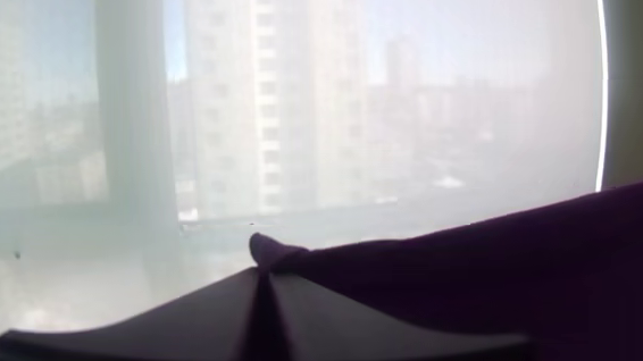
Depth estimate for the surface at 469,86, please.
0.862 metres
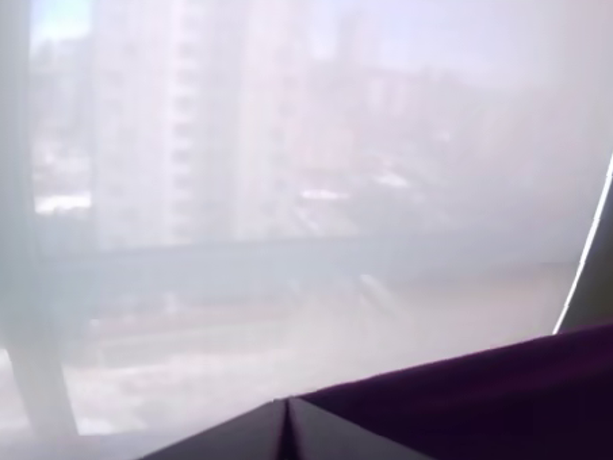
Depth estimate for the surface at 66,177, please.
0.601 metres
